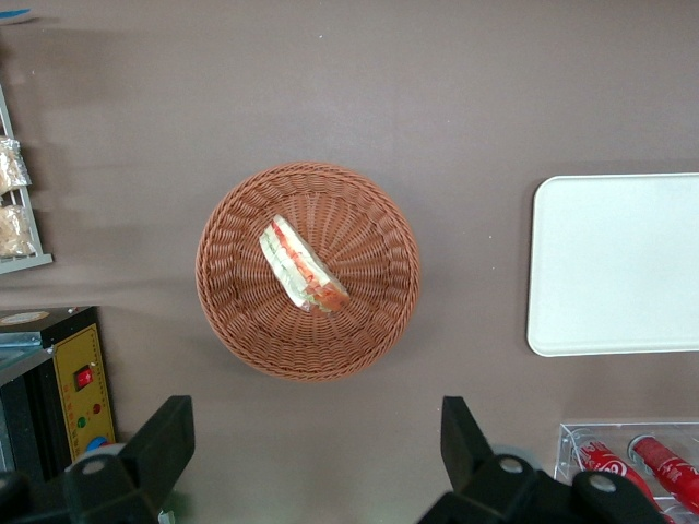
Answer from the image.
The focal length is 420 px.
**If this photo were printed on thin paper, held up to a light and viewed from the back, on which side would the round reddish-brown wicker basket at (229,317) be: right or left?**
right

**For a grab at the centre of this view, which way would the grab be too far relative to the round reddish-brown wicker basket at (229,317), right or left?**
right

